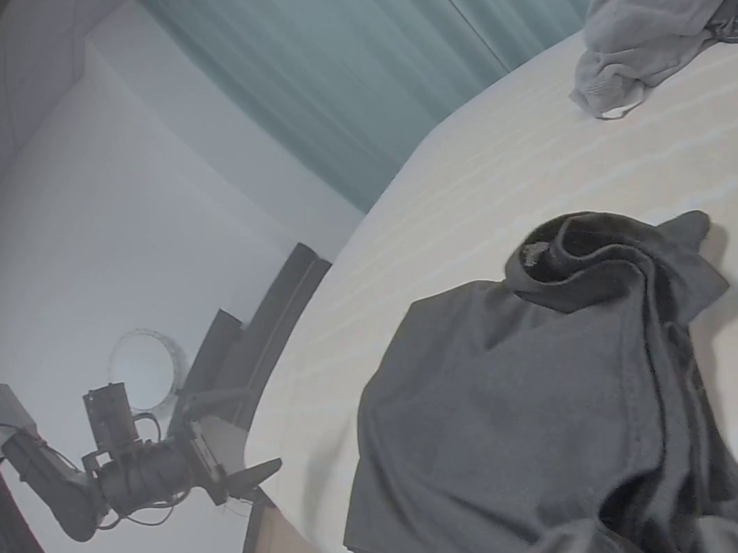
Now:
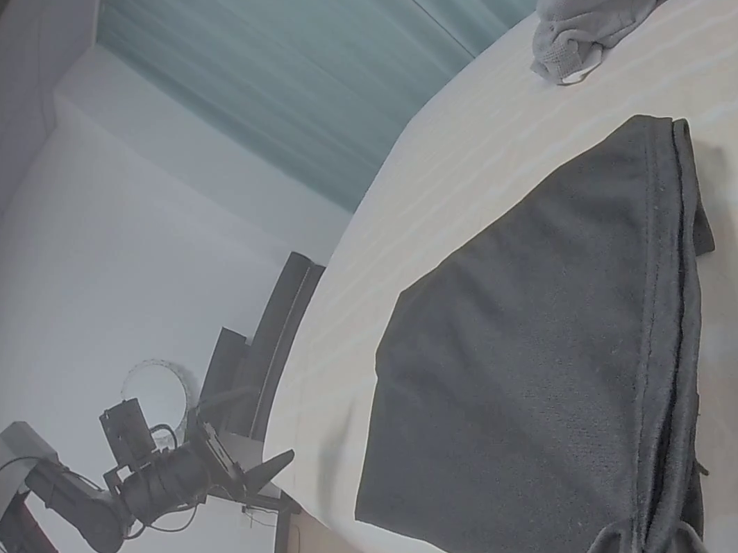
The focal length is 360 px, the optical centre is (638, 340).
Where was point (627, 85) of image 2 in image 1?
[674, 130]
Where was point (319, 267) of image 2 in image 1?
[325, 262]
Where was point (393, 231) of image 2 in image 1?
[408, 242]
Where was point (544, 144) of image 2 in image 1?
[581, 179]
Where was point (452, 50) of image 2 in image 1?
[482, 58]
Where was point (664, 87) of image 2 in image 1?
[714, 138]
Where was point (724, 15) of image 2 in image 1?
out of view
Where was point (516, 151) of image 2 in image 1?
[548, 181]
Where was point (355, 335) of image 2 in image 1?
[356, 346]
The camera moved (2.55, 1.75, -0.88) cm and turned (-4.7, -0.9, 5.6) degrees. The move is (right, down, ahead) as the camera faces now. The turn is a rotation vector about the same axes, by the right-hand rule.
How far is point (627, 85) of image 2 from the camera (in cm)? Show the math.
In image 1: (674, 130)
Lens distortion: too large to triangulate
Depth ≈ 27.7 cm
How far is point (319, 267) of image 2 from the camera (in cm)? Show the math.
In image 1: (325, 262)
Lens distortion: too large to triangulate
Depth ≈ 186.1 cm
